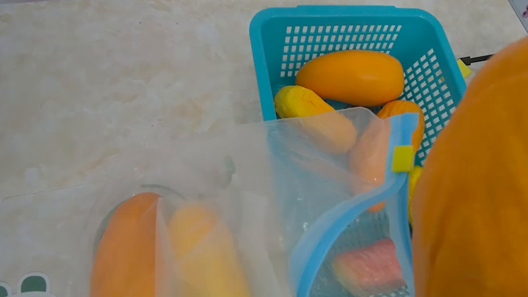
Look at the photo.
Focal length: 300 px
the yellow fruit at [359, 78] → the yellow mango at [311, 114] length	78 millimetres
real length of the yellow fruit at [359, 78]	142 millimetres
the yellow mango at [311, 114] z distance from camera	374 millimetres
